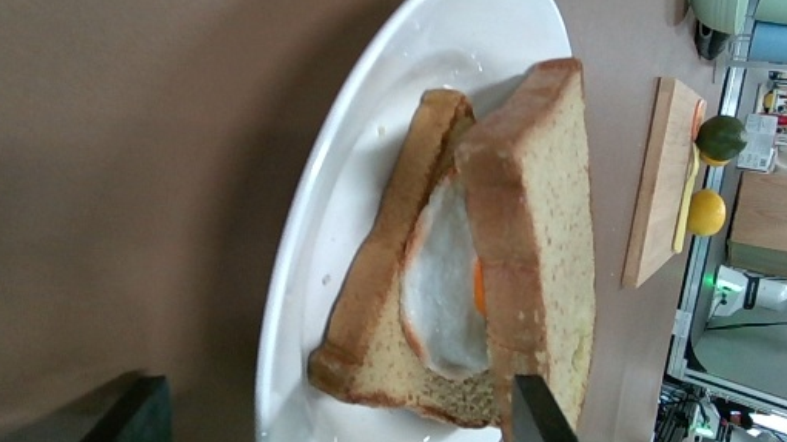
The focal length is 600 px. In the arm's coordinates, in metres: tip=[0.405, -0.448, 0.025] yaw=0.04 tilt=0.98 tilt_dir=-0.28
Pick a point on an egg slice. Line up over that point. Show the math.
Egg slice: at (438, 276)
Where the gripper would land: (263, 350)
Gap right in the image ≈ 0.056 m
Gap up in the image ≈ 0.007 m
Image right, in the arm's axes = (cos(yaw), sin(yaw)) = (cos(0.04), sin(0.04)) = (0.999, 0.040)
Image up, in the arm's axes = (-sin(yaw), cos(yaw)) = (-0.040, 0.999)
Move = gap right × image right + gap up × image up = 0.056 × (0.999, 0.040) + 0.007 × (-0.040, 0.999) = (0.056, 0.009) m
Target = tip + move = (0.405, -0.448) + (0.056, 0.009) = (0.461, -0.439) m
Distance to move = √(0.056² + 0.009²) = 0.057 m
Lined up before the move (within 0.02 m)? 0.057 ≥ 0.02, so no
